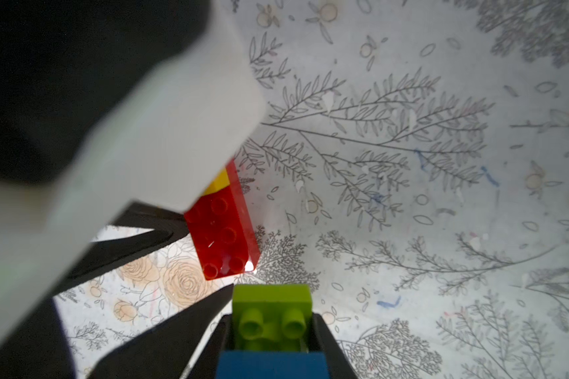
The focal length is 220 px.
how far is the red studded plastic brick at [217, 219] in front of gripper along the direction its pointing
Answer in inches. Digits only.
1.4
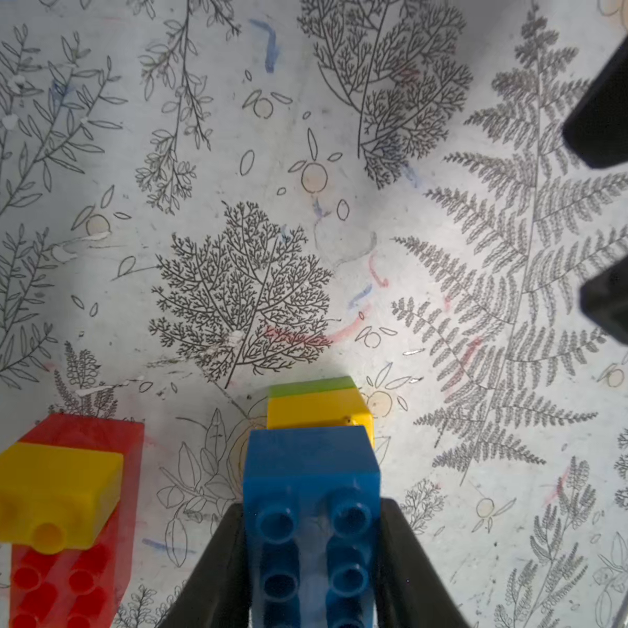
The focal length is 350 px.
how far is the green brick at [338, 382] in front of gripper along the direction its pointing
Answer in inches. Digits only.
1.7
